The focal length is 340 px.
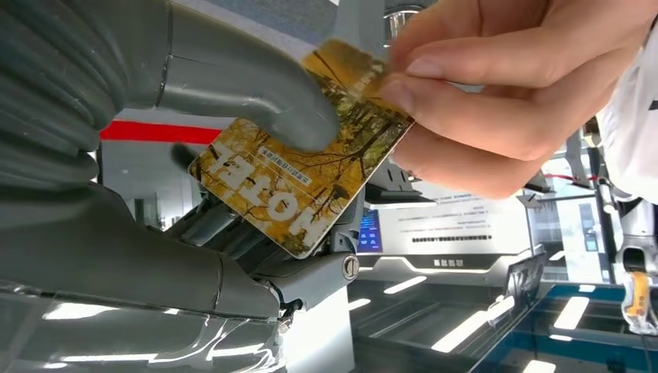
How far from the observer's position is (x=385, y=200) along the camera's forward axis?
116.8 cm

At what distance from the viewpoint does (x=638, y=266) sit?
1268 mm

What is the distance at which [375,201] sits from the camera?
1.120 m

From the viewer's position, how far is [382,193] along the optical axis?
3.848 feet
